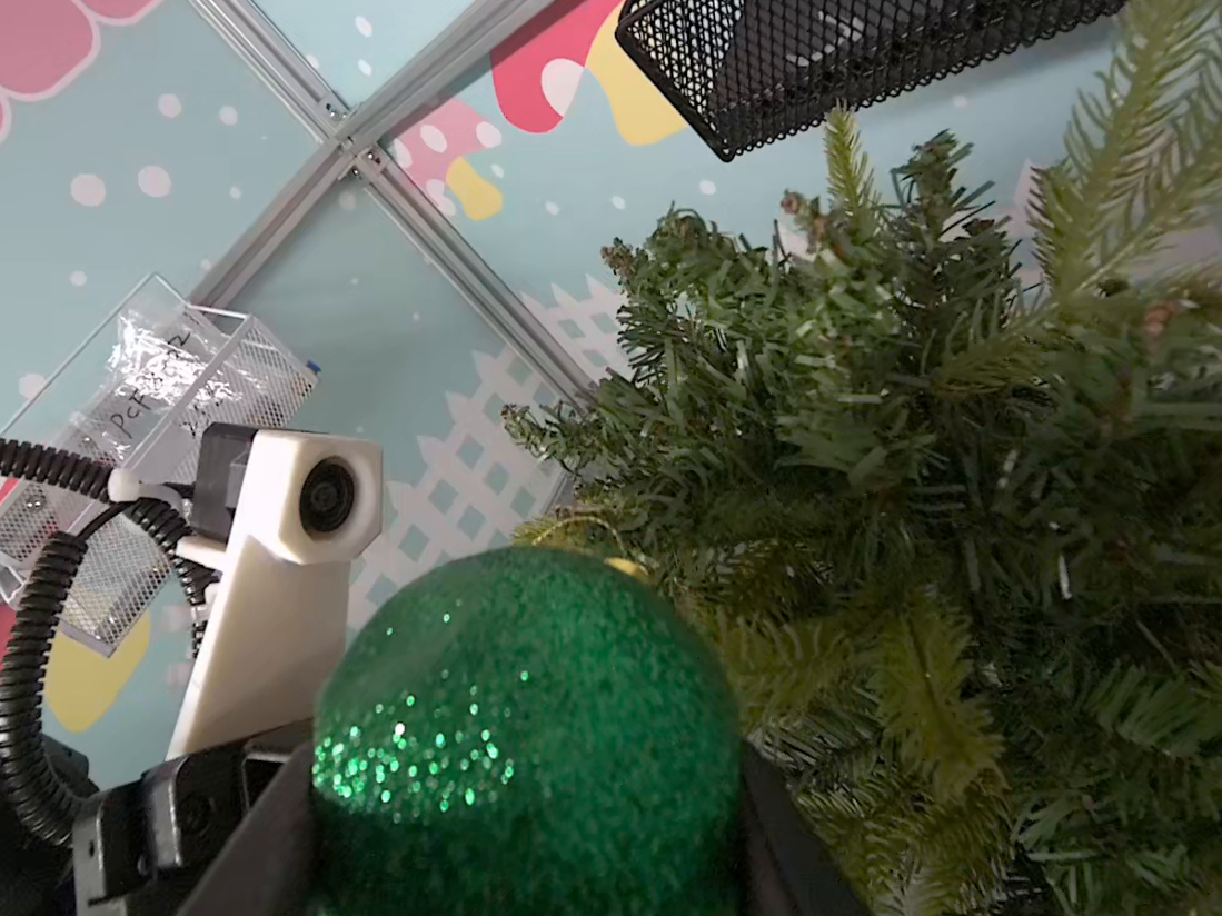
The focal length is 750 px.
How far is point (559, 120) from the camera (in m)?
0.657
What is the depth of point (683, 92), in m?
0.330
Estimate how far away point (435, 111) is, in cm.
73.5
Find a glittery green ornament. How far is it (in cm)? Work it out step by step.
Position in the image: (530, 750)
Edge pixels: (315, 806), (735, 806)
Size in the image = 735 − 315 = 420 px
True size ≈ 4.5 cm
Distance from the camera = focal length × true size ÷ size in the image = 750 × 4.5 ÷ 420 = 8.0 cm
